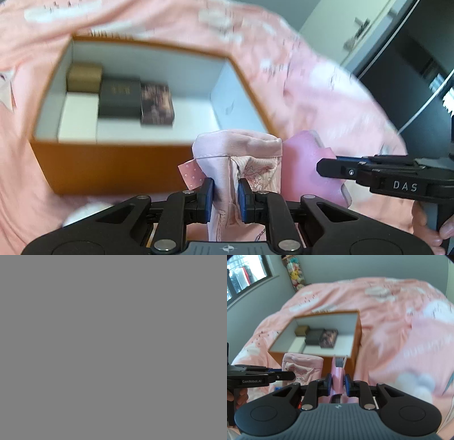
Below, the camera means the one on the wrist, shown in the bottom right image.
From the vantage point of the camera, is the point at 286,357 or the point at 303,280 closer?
the point at 286,357

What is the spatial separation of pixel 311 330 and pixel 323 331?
64 mm

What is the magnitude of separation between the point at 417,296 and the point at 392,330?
2.176 feet

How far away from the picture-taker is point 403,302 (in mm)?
541

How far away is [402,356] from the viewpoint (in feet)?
0.657

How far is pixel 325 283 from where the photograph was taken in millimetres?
1007

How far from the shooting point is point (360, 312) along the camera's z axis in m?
0.481

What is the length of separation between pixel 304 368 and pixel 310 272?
88.53 inches

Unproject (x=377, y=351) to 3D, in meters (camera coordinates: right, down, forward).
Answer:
(0.101, 0.002, 0.263)

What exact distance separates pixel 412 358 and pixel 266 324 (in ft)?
2.552

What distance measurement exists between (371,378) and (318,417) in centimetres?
21.7

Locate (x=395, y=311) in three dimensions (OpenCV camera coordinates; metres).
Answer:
(0.313, -0.213, 0.495)

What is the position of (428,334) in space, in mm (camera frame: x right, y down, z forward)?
(210, -37, 179)

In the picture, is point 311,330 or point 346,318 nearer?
point 346,318

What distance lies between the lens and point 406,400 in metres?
0.056

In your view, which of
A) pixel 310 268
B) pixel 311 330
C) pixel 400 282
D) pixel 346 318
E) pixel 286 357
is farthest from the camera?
pixel 310 268

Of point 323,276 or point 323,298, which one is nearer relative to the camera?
point 323,298

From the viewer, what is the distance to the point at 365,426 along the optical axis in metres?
0.040

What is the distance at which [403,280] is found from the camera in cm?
79.2

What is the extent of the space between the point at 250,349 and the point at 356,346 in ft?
1.621

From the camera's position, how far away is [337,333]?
45.3cm

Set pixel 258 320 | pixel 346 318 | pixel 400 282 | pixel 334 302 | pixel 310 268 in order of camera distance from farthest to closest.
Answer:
pixel 310 268
pixel 258 320
pixel 400 282
pixel 334 302
pixel 346 318

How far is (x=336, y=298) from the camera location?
0.561 m
